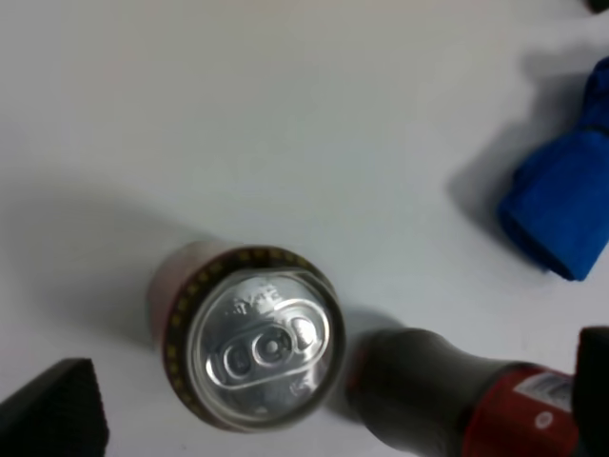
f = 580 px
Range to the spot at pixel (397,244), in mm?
312 mm
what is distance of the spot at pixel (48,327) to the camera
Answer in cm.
25.7 cm
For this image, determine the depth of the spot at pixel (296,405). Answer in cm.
17.9 cm
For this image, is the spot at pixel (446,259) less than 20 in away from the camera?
Yes
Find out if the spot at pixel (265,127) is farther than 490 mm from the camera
No
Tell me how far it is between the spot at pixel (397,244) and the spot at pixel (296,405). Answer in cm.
15.0 cm
